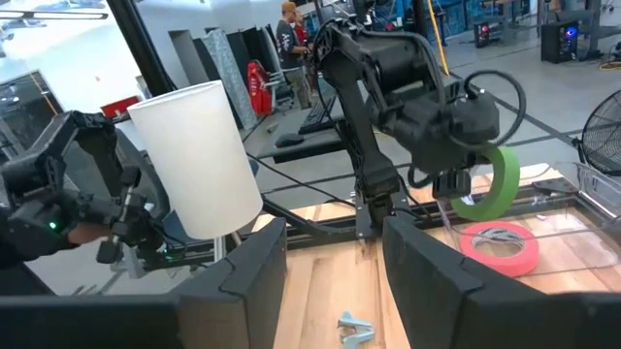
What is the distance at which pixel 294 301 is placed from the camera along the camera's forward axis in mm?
596

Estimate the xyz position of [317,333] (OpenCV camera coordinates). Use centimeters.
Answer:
(1.7, 26.0, 51.8)

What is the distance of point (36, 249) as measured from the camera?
0.540 metres

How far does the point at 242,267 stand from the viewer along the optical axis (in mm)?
69

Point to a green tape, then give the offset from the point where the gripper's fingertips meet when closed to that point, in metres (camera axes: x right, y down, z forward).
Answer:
(495, 184), offset (0.209, -0.009, 0.256)

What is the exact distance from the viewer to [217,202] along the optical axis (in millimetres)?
536

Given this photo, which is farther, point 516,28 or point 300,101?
point 516,28

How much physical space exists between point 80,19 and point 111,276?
4132 millimetres

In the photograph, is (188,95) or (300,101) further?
(300,101)

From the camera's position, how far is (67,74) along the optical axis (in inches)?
186.51

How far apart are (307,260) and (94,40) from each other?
562.8 centimetres

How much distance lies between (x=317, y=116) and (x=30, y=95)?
5281mm

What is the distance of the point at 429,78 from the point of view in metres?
0.386

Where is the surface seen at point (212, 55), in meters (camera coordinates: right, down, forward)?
(-1.459, -1.850, 4.789)

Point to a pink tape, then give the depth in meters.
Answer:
[500,245], 0.542 meters

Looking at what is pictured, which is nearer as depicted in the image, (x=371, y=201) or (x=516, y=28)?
(x=371, y=201)

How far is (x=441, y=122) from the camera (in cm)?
34.5

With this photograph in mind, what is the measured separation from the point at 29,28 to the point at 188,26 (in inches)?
84.43

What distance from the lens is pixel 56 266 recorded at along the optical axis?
301.6 cm
